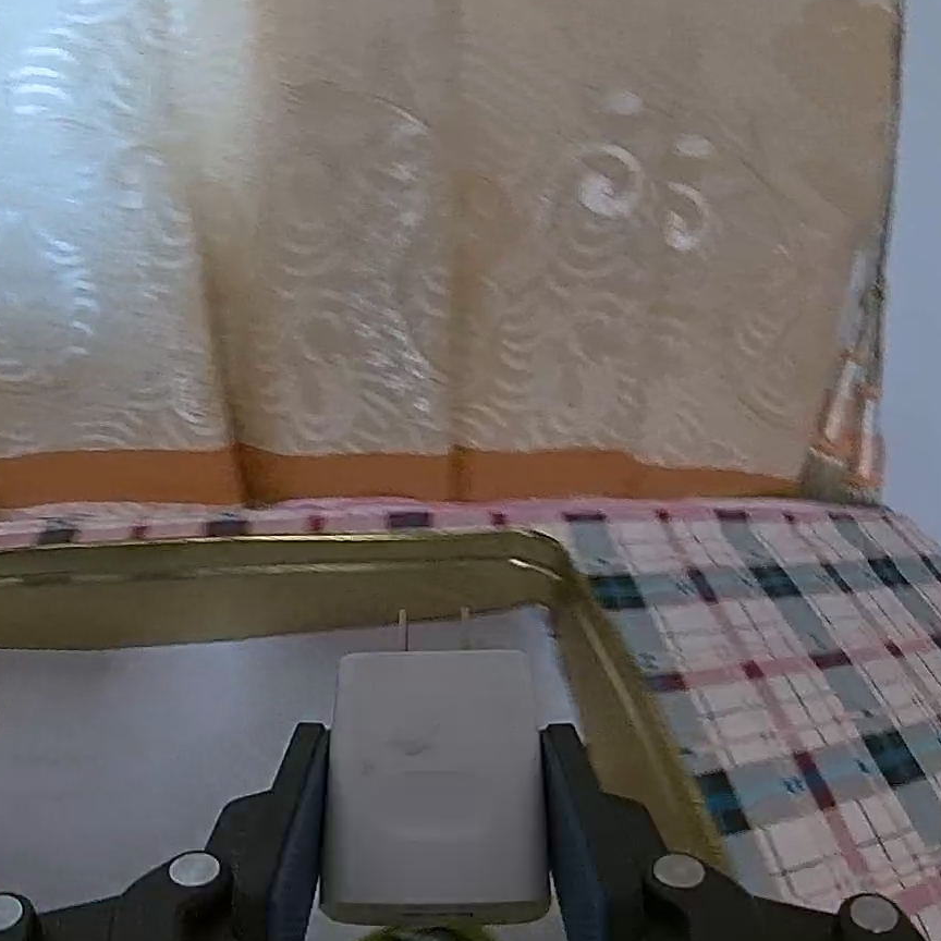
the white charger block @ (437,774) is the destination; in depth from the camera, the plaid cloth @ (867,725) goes closer
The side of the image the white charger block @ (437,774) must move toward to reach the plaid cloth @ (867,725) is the right.
